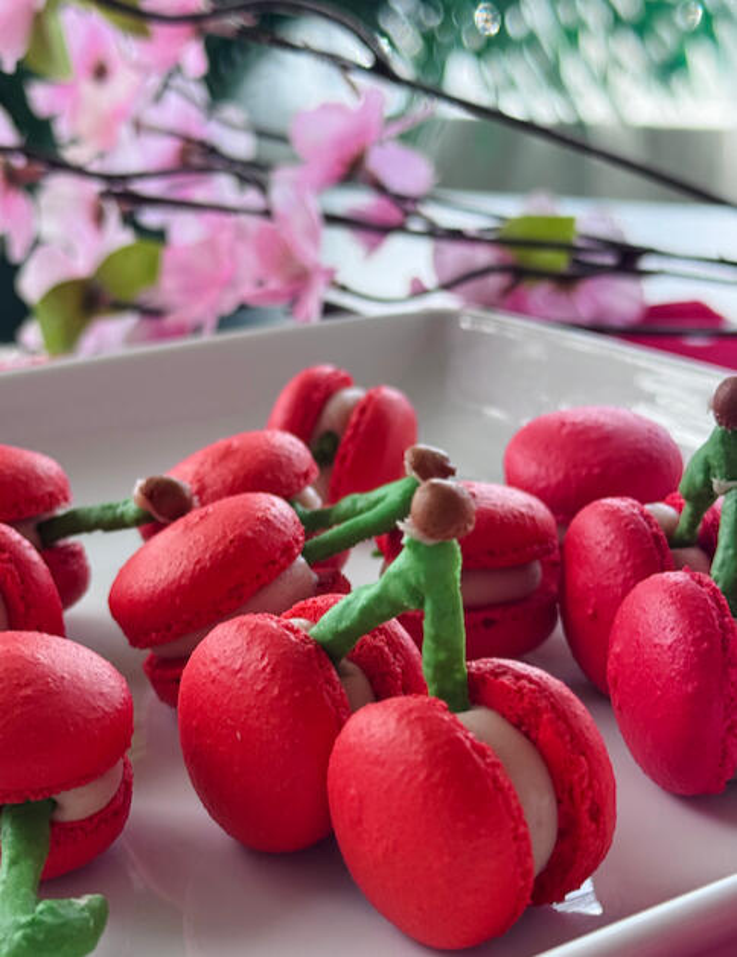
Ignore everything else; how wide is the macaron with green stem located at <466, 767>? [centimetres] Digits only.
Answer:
4.3
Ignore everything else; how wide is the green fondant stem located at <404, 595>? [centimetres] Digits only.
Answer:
2.6
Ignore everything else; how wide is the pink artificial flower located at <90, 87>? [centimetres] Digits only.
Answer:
4.9
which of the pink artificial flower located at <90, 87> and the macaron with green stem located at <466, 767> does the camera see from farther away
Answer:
pink artificial flower
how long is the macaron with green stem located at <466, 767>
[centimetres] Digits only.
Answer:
7.1
